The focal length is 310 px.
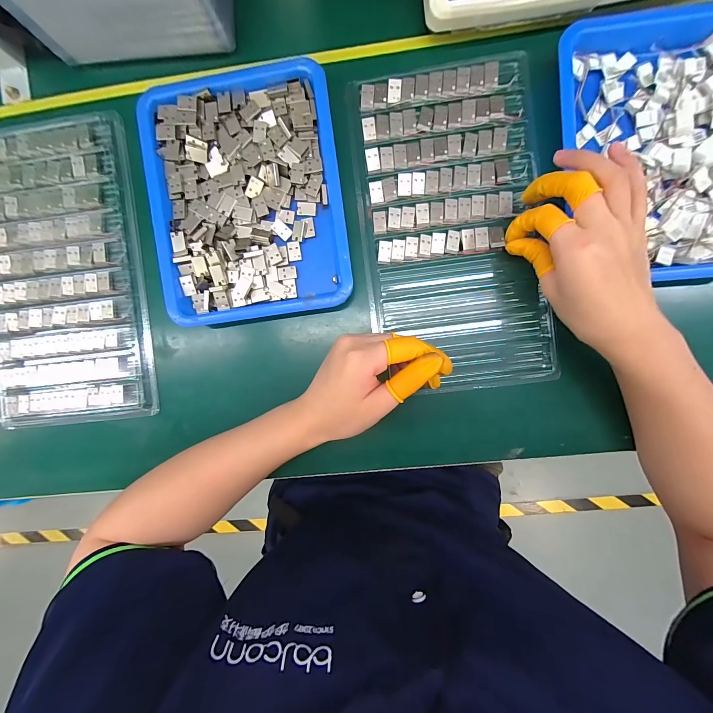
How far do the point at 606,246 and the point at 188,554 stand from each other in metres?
0.403

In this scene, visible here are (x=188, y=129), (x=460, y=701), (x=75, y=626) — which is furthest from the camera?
(x=188, y=129)

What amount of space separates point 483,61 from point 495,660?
0.452 metres

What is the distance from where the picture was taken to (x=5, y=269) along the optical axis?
1.022 feet

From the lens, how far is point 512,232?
0.262 metres

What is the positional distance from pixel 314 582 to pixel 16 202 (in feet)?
1.495

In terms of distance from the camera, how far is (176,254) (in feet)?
0.939

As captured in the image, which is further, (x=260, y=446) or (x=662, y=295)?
(x=662, y=295)

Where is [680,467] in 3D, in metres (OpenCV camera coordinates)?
(0.258, 0.089, 0.248)

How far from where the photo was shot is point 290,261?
11.61 inches

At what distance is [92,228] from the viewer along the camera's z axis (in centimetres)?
30.4

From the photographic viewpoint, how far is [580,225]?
0.220 metres

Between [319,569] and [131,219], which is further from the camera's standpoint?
[131,219]

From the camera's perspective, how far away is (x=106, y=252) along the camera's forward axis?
12.10 inches

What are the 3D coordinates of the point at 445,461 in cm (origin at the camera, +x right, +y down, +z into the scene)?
(8.8, 10.4, 30.9)

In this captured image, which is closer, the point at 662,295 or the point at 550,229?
the point at 550,229

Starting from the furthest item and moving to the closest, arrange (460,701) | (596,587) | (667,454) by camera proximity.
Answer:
1. (596,587)
2. (667,454)
3. (460,701)

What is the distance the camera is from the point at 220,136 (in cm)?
28.3

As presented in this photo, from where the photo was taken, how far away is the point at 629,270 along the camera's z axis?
0.218 m

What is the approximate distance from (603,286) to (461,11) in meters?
0.250

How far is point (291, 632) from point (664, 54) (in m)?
0.542

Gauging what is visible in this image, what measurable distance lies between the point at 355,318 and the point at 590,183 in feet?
0.663

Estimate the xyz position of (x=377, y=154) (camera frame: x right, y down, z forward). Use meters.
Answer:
(0.019, -0.185, 0.285)
